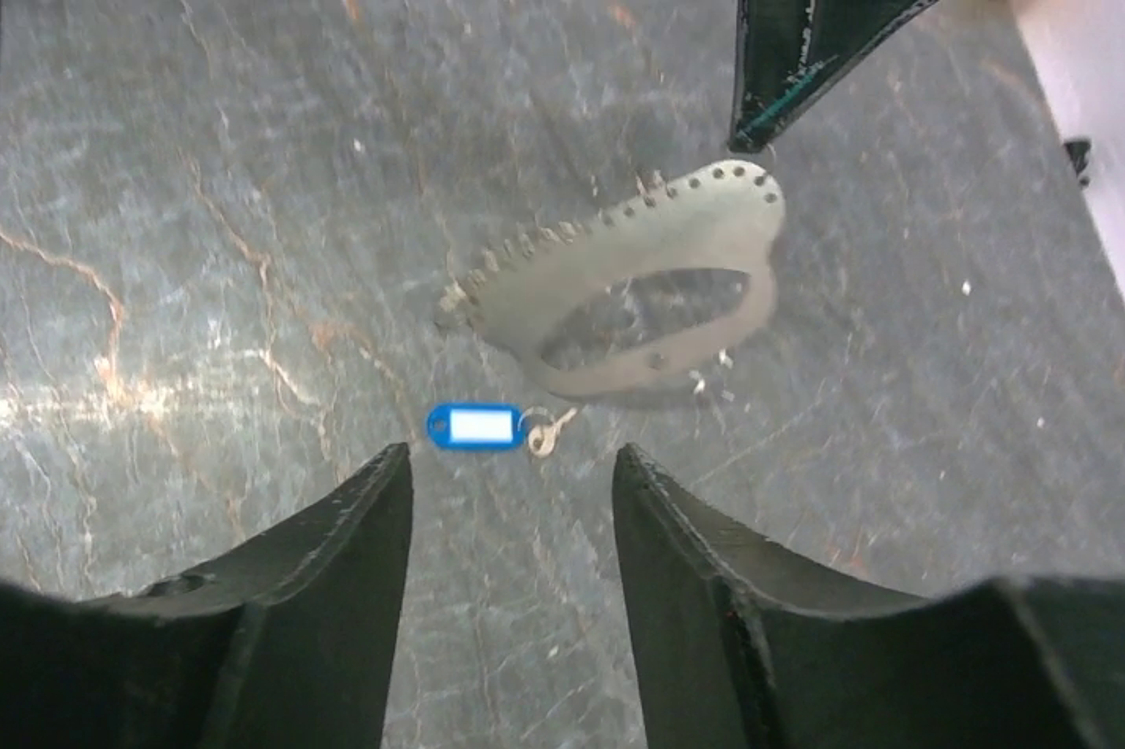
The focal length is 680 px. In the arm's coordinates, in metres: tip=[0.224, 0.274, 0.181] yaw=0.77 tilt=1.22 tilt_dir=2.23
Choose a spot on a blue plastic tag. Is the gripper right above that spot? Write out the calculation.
Blue plastic tag: pixel (480, 425)
Going straight down, the gripper lands at: (403, 529)
Offset right in the image ≈ 0.032 m
Offset up in the image ≈ 0.049 m
Image right, in the arm's axes = (cos(yaw), sin(yaw)) = (cos(0.77), sin(0.77)) = (0.718, 0.696)
Image up, in the arm's axes = (-sin(yaw), cos(yaw)) = (-0.696, 0.718)
Move = offset right · image right + offset up · image up = 0.032 · (0.718, 0.696) + 0.049 · (-0.696, 0.718) = (-0.011, 0.057) m
New position = tip + move = (0.224, 0.274) + (-0.011, 0.057) = (0.213, 0.331) m
Distance to move = √((-0.011)² + 0.057²) = 0.058 m
Lined up (within 0.02 m)? 0.058 ≥ 0.02, so no
